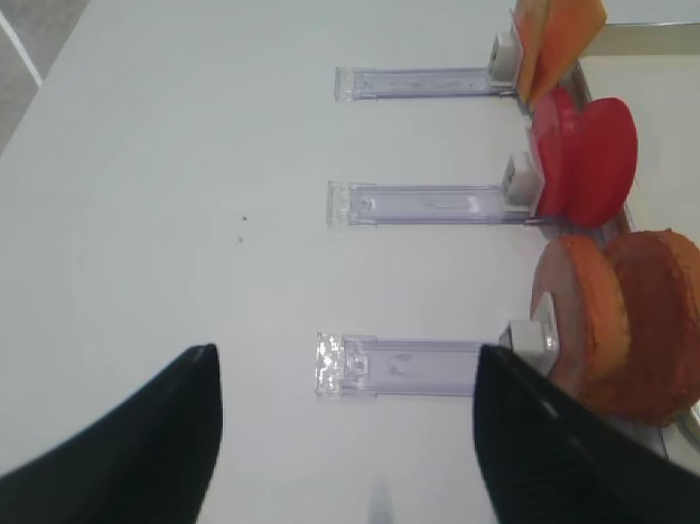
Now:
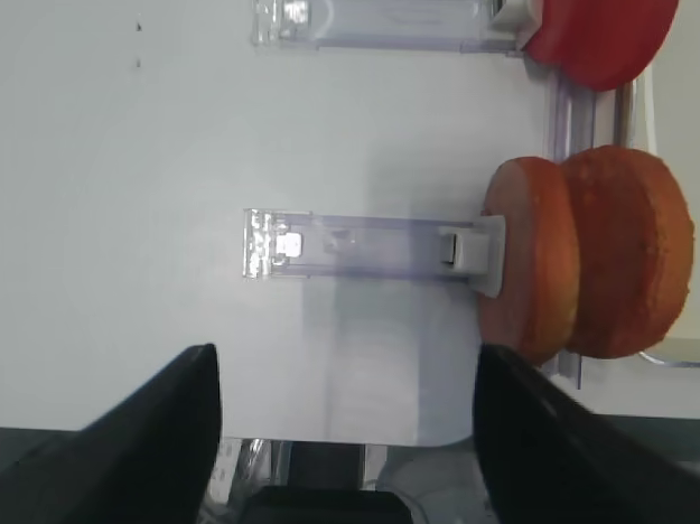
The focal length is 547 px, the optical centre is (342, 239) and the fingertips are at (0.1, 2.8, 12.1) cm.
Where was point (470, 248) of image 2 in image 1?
[525, 333]
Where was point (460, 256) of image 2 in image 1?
[518, 341]
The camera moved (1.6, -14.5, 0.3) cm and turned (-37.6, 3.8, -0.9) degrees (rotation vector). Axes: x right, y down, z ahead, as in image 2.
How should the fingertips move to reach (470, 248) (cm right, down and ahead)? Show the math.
Match in image 1: (525, 333)
Lens distortion: small
Corrected for the turn = (525, 333) rotated by (37.6, -3.8, 0.9) degrees = (504, -45)
Disparity in y = -45 - 248 = -293 px
Pixels from centre = -45 - 239 = -284 px
Depth = (focal length * move down - pixels from centre * move ahead) / disparity = (547 * (-14.5) - (-284) * 0.3) / (-293) = (-7931.5 - (-85.2)) / (-293) = -7846.3 / (-293) = 26.8 cm
Right of the camera = (x - centre x) * depth / focal length = (470 - 342) * 26.8 / 547 = 6.3 cm
Down from the camera = (y - centre y) * depth / focal length = (248 - 239) * 26.8 / 547 = 0.4 cm
From the fingertips = (right, down, depth) - fingertips = (6.3, 0.4, 26.8) - (0.1, 2.8, 12.1) = (6.2, -2.4, 14.7) cm
Between the fingers? no
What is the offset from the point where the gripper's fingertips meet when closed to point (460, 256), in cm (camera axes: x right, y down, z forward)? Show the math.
Match in image 1: (518, 341)
Lens distortion: small
Corrected for the turn = (518, 341) rotated by (37.6, -3.8, 0.9) degrees = (494, -36)
Disparity in y = -36 - 256 = -292 px
Pixels from centre = -36 - 239 = -275 px
Depth = (focal length * move down - pixels from centre * move ahead) / disparity = (547 * (-14.5) - (-275) * 0.3) / (-292) = (-7931.5 - (-82.5)) / (-292) = -7849 / (-292) = 26.9 cm
Right of the camera = (x - centre x) * depth / focal length = (460 - 342) * 26.9 / 547 = 5.8 cm
Down from the camera = (y - centre y) * depth / focal length = (256 - 239) * 26.9 / 547 = 0.8 cm
From the fingertips = (right, down, depth) - fingertips = (5.8, 0.8, 26.9) - (0.1, 2.8, 12.1) = (5.7, -2.0, 14.8) cm
Between the fingers? no
